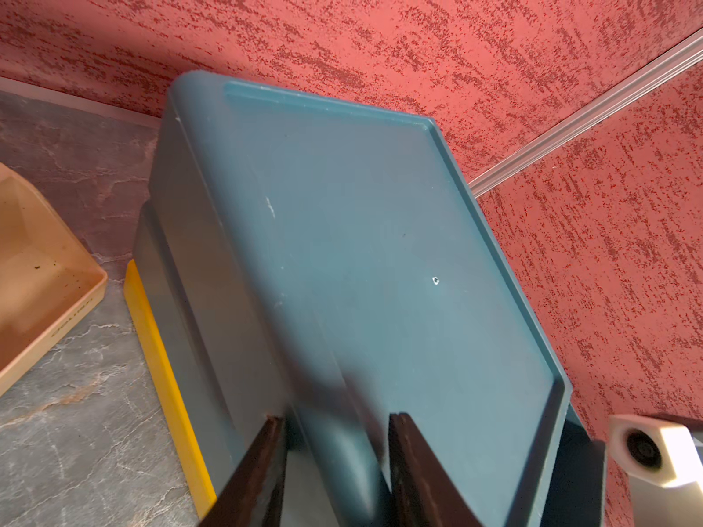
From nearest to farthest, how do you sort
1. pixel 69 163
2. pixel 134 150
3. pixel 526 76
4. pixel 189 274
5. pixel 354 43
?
pixel 189 274, pixel 69 163, pixel 134 150, pixel 354 43, pixel 526 76

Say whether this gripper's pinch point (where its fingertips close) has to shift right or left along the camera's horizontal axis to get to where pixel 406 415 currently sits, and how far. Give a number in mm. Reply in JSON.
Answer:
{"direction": "right", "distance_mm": 21}

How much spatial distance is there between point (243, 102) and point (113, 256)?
22.2 cm

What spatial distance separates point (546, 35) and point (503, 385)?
0.476 metres

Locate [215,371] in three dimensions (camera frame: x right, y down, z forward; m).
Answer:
(-0.061, 0.045, 0.129)

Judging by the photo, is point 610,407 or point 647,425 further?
point 610,407

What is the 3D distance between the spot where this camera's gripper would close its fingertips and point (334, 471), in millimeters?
16

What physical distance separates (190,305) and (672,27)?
762mm

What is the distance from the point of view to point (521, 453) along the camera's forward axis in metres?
0.152

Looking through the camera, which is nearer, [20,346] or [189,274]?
[189,274]

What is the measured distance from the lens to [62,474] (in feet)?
0.627

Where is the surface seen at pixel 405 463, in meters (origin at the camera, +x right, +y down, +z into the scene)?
(0.013, 0.047, 0.075)

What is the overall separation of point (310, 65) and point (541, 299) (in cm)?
67.7

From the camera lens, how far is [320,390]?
83 millimetres

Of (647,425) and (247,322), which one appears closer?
(247,322)

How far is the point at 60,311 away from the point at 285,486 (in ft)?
0.764

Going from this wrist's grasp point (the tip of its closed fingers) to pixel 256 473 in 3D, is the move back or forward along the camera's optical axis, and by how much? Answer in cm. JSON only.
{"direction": "back", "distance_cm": 2.7}

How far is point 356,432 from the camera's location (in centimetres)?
8.5

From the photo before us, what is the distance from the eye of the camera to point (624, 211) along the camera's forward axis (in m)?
0.605

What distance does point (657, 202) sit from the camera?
0.572 m

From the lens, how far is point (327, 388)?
3.33 inches

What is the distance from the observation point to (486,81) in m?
0.467

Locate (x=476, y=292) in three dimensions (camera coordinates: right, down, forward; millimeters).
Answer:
(76, 16, 186)

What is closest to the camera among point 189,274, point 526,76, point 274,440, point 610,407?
point 274,440

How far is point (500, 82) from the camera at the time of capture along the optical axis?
0.479 meters

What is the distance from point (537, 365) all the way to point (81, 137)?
423 mm

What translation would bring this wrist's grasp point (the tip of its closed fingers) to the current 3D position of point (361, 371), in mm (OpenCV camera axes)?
(8, -13, 12)
